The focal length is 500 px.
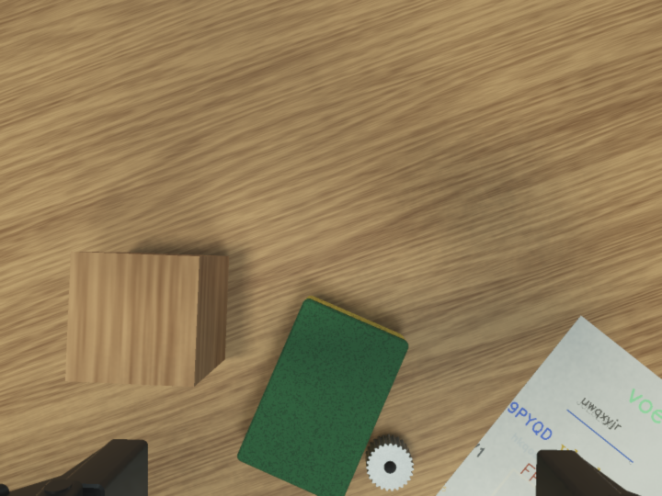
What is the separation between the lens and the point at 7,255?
0.279 metres

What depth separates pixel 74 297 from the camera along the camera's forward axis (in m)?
0.220

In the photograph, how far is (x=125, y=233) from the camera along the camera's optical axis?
0.277m

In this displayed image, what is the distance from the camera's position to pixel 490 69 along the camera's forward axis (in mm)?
273

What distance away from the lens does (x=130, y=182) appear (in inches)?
10.93

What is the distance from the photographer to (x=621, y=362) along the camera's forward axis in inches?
10.60

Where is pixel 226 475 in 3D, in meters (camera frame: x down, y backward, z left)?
(0.125, -0.274, 0.057)

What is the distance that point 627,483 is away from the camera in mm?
268

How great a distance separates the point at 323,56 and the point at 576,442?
25.1 cm

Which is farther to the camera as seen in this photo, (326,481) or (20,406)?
(20,406)

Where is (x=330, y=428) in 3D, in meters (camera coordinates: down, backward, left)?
(0.090, -0.248, 0.000)

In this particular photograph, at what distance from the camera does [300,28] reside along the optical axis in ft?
0.907

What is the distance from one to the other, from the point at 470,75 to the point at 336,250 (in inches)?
4.74

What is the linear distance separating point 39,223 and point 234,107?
0.417 ft

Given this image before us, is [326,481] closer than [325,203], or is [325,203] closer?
[326,481]

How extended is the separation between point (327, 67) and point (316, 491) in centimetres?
22.3
